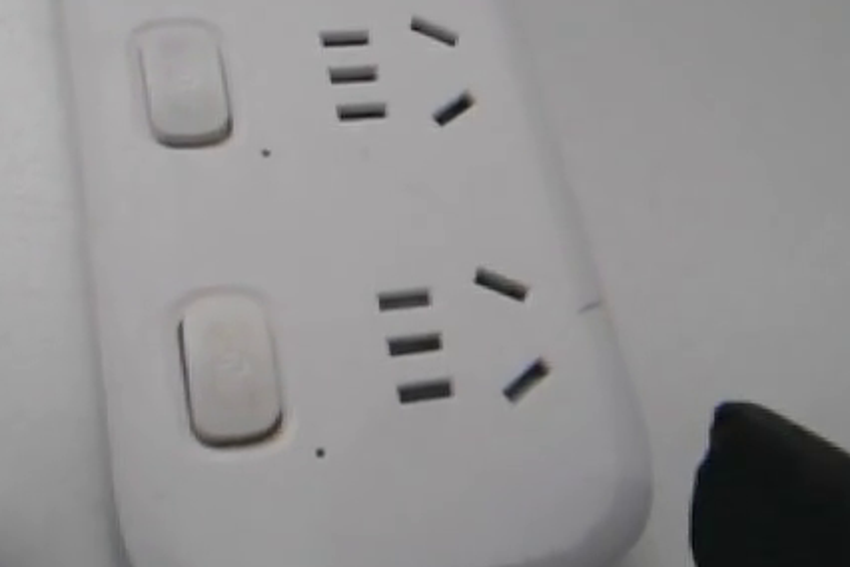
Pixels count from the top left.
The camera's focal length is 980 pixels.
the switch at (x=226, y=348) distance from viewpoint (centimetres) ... 11.9
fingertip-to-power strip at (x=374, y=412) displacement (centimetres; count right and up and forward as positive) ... [0.4, 1.1, 0.4]
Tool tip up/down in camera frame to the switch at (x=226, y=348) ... up
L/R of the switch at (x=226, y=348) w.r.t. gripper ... left
